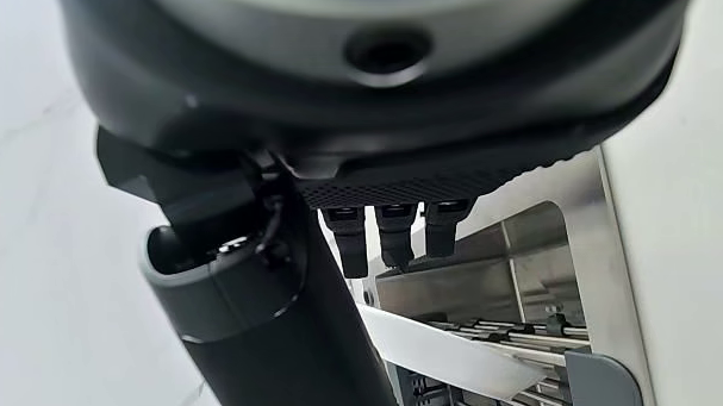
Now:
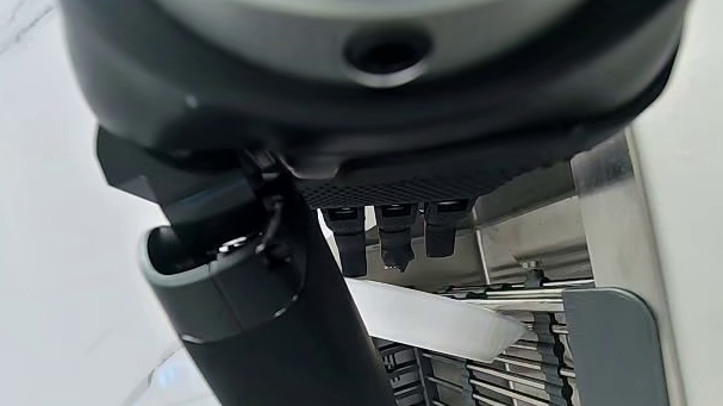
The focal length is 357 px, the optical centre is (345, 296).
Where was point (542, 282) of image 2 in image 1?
[563, 327]
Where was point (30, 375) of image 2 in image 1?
[100, 381]
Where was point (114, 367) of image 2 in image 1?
[171, 376]
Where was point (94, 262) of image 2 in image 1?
hidden
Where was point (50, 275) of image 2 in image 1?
[120, 294]
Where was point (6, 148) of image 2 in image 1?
[87, 183]
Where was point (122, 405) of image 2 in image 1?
out of view
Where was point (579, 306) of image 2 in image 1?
[577, 367]
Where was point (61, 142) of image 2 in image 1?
hidden
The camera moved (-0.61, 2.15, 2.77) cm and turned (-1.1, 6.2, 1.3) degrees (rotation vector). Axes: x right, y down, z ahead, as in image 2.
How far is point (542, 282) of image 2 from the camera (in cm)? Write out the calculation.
Match in image 1: (563, 327)
Lens distortion: small
Corrected for the turn = (563, 327) rotated by (1.1, -6.2, -1.3) degrees = (513, 314)
Disparity in y = 314 - 282 = 32 px
Pixels from centre = 314 - 296 = 18 px
Depth = (focal length * move down - pixels from centre * move ahead) / disparity = (357 * 2.15 - 18 * 2.77) / 32 = (767.55 - 49.86) / 32 = 717.69 / 32 = 22.4 cm
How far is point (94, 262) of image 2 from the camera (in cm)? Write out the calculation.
Match in image 1: hidden, so can't triangulate
Depth by eye: about 47.3 cm
